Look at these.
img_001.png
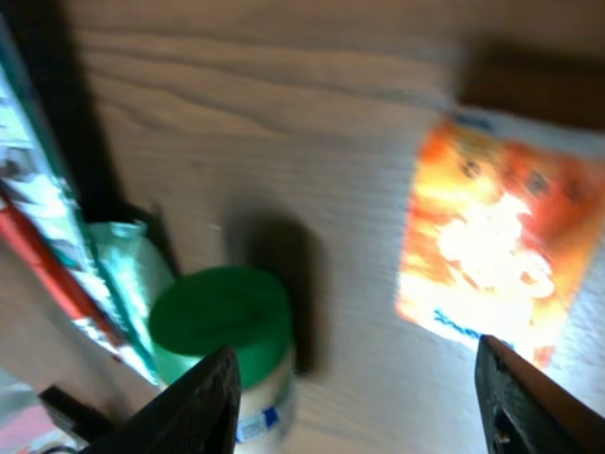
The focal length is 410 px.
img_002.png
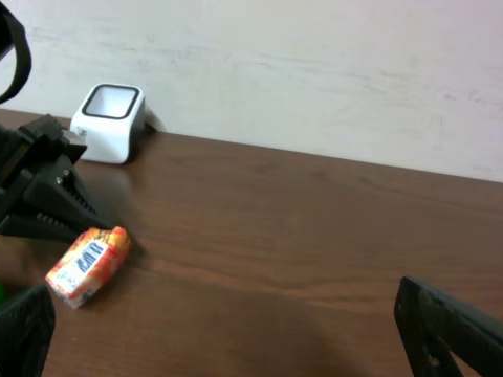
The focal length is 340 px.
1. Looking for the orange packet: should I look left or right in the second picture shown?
Left.
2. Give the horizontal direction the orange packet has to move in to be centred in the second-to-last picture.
Left.
